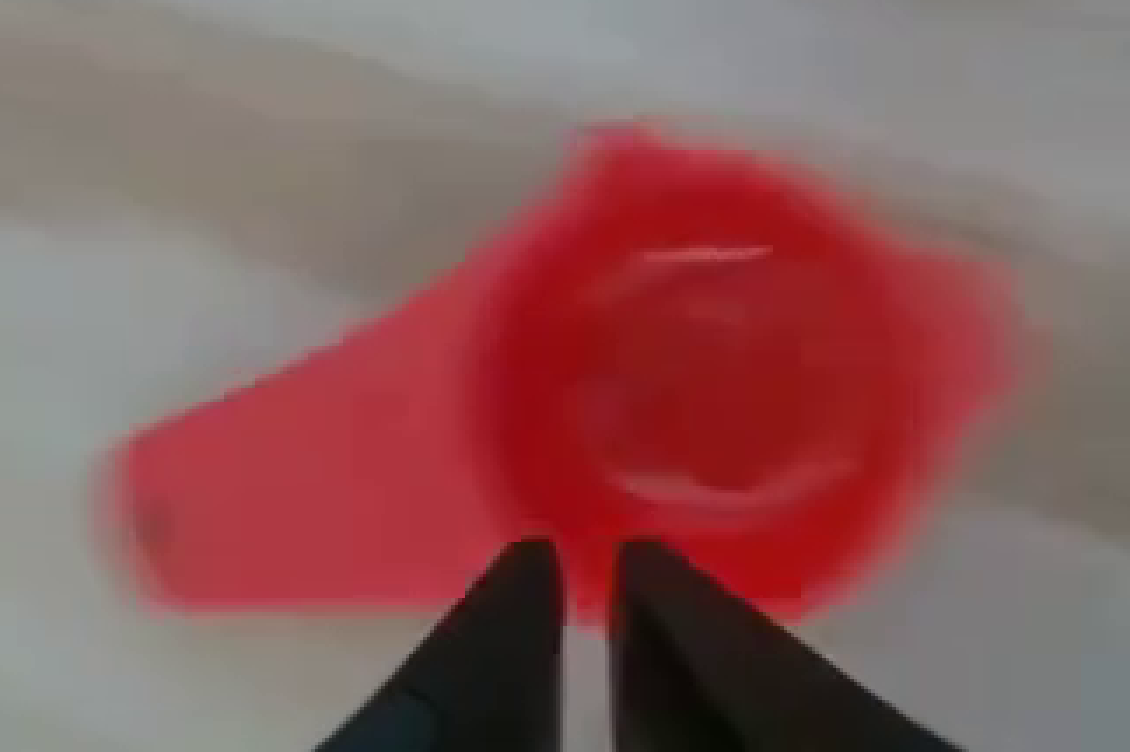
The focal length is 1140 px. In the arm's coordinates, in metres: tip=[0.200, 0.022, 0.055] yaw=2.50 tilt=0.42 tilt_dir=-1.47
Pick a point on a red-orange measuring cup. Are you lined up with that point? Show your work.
Red-orange measuring cup: at (694, 372)
Spot straight below the gripper: (667, 503)
Offset right in the image ≈ 0.003 m
Offset up in the image ≈ 0.019 m
Image right, in the arm's axes = (cos(yaw), sin(yaw)) = (cos(2.50), sin(2.50)) = (-0.801, 0.598)
Image up, in the arm's axes = (-sin(yaw), cos(yaw)) = (-0.598, -0.801)
Move = offset right × image right + offset up × image up = 0.003 × (-0.801, 0.598) + 0.019 × (-0.598, -0.801) = (-0.014, -0.013) m
Target = tip + move = (0.200, 0.022) + (-0.014, -0.013) = (0.186, 0.009) m
Length of the move = √((-0.014)² + (-0.013)²) = 0.019 m
Lined up (within 0.02 m)? 0.019 < 0.02, so yes
